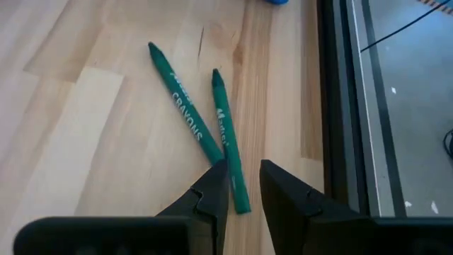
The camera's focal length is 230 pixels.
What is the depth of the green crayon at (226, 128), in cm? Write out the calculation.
Physical size ≈ 8.8 cm
Opposite edges: (214, 69), (243, 212)
Size in pixels = √((243 − 214)² + (212 − 69)²) = 146 px
Depth = focal length × physical size / size in pixels = 230 × 8.8 / 146 = 13.9 cm
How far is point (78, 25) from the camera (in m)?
0.141
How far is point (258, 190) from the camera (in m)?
0.131
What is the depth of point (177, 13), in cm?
16.4
